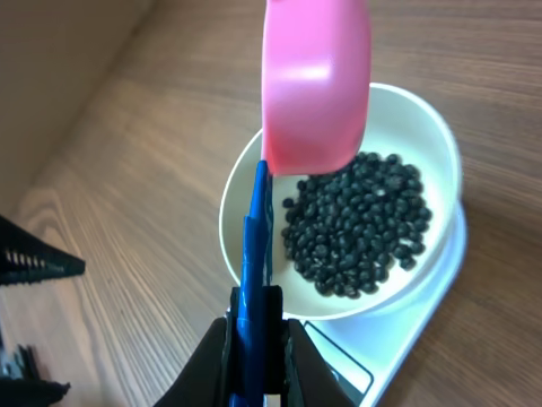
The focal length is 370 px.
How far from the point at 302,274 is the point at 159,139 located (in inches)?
15.20

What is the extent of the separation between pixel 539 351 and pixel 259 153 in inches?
9.14

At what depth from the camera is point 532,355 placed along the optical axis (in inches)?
9.13

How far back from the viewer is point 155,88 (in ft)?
2.168

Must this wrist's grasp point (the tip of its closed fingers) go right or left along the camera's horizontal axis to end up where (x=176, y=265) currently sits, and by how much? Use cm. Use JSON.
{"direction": "left", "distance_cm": 11.2}

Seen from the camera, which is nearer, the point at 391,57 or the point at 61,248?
the point at 391,57

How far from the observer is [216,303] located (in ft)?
1.268

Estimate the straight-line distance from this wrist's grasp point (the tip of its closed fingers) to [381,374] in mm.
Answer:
196

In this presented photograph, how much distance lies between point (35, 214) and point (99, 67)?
35.7 centimetres

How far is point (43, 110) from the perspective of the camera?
78.5 cm

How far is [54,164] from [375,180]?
0.765 metres

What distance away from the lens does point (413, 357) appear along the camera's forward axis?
267mm

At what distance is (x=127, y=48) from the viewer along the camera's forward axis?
0.821 meters

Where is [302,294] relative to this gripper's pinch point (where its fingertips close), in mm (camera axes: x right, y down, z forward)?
(26, 33, 179)

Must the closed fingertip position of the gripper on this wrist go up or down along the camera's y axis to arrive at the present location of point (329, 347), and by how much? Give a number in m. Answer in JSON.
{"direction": "down", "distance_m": 0.075}

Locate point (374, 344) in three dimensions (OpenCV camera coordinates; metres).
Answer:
(0.073, 0.100, 0.262)

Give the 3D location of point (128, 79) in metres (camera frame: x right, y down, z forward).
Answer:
(-0.297, -0.257, 0.748)

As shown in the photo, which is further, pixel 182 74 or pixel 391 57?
pixel 182 74

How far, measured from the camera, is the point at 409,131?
253 mm

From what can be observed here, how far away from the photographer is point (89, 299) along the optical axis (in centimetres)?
52.1

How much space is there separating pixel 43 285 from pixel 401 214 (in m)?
0.610

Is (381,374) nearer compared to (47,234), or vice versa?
(381,374)

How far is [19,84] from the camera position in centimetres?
74.0

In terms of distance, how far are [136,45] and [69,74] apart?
0.160 m

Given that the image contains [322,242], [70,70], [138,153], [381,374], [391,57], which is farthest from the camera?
[70,70]

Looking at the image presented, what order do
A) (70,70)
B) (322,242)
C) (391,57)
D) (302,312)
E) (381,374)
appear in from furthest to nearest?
(70,70) > (391,57) > (322,242) > (381,374) > (302,312)

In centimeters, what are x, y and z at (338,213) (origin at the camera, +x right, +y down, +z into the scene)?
(5.2, 0.8, 28.8)
